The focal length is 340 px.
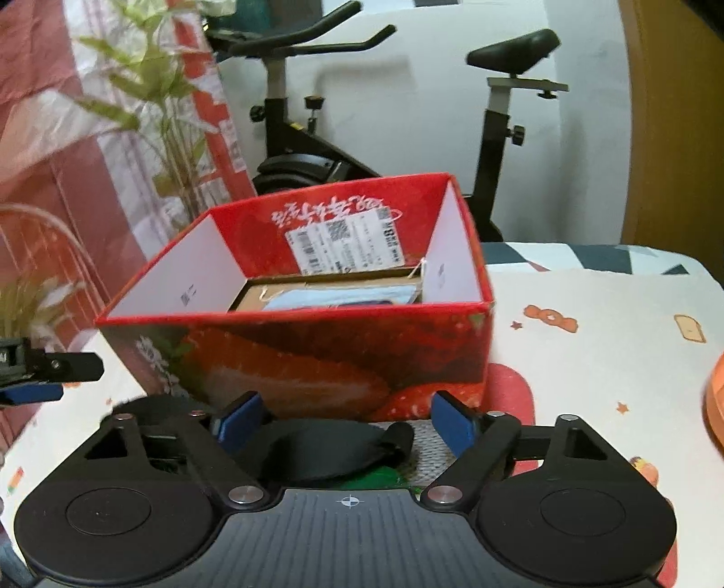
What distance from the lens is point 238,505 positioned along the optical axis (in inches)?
2.25

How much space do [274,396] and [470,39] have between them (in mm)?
1086

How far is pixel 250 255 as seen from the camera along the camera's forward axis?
0.42 meters

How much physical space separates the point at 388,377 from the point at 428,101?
1.01 m

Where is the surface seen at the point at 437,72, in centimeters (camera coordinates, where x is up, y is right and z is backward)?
(74.4, 27.3, -80.8)

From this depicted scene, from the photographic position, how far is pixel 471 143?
0.92 meters

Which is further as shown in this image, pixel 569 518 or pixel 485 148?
pixel 485 148

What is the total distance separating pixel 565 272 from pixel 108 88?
0.79 metres

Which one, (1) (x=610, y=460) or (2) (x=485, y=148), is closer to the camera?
(1) (x=610, y=460)

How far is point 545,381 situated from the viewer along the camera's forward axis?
9.66 inches

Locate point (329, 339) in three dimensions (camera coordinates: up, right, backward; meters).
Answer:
(-0.012, -0.010, -0.182)

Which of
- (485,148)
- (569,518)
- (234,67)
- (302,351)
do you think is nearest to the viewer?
(569,518)

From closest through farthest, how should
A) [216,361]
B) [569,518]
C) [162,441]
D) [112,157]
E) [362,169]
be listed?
[569,518] < [162,441] < [216,361] < [112,157] < [362,169]

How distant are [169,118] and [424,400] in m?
0.71

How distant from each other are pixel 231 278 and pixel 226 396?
213 millimetres

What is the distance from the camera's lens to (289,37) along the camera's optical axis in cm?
47.5

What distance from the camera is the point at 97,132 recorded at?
399 mm

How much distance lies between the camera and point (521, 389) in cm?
24.8

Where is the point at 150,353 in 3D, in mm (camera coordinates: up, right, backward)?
(-30, -155, -232)

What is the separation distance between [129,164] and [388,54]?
821 millimetres

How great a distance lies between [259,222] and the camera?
389 mm

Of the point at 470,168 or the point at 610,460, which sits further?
the point at 470,168

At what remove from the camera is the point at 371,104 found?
0.94 meters
